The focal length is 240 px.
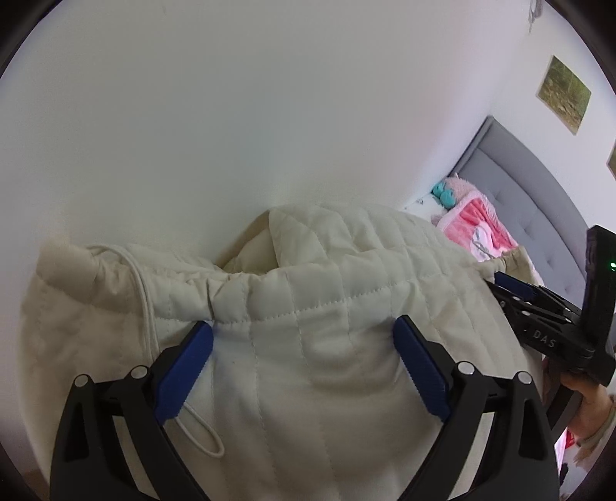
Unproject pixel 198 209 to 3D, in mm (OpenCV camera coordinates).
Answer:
(-79, -38, 166)

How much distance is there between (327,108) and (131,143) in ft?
0.515

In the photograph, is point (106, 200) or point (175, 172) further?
point (175, 172)

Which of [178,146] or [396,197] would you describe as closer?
[178,146]

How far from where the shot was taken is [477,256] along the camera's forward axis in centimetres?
71.6

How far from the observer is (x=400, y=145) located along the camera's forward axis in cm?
35.5

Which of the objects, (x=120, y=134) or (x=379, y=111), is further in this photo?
(x=379, y=111)

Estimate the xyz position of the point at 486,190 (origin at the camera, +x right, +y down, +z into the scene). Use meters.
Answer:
(1.150, -0.432, 1.120)

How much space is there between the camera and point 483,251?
0.770 meters

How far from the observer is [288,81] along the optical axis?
0.128 metres

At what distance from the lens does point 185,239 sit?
0.586ft

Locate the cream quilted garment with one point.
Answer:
[308,308]

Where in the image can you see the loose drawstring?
[220, 443]

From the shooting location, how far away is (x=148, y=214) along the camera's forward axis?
0.132 m

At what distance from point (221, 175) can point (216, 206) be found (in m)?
0.029

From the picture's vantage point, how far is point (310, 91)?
14.9cm

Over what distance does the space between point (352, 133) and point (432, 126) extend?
1.043 feet

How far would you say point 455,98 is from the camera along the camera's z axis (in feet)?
1.202

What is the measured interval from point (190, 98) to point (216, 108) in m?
0.019
